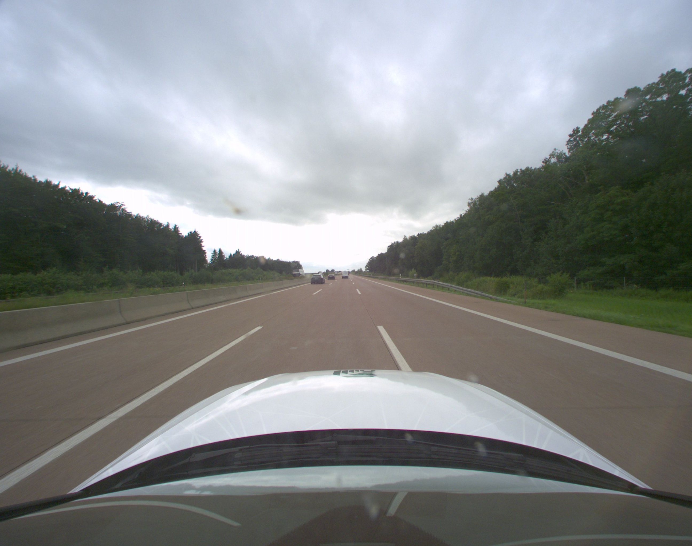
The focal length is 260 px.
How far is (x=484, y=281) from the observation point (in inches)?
1212

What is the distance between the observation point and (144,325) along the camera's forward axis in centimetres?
803

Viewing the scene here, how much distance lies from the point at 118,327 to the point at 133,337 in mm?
2128

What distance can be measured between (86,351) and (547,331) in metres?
10.4

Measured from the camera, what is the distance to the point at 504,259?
49832 mm

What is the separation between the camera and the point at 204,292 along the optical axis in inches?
525

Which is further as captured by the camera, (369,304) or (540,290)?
(540,290)

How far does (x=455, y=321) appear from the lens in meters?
8.04

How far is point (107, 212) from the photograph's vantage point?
6902cm

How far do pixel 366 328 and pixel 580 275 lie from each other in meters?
35.9

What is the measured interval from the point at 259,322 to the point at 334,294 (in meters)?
10.6

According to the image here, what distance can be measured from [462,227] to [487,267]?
1771cm

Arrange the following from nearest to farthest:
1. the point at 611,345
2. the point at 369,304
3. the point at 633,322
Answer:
the point at 611,345 < the point at 633,322 < the point at 369,304

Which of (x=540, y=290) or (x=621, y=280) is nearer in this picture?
(x=540, y=290)

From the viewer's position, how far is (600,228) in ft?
94.4

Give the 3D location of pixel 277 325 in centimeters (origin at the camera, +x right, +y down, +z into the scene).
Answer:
(-218, 159, 773)

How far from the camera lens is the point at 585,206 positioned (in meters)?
32.8

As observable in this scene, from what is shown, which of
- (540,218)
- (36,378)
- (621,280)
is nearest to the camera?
(36,378)

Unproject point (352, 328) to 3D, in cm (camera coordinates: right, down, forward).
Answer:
(3, 157, 728)

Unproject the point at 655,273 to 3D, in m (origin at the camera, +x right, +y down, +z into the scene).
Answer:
(29.54, 0.23, 25.14)

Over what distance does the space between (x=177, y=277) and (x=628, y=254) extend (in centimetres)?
8286

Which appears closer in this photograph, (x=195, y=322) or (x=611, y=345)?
(x=611, y=345)

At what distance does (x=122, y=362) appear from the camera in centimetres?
462
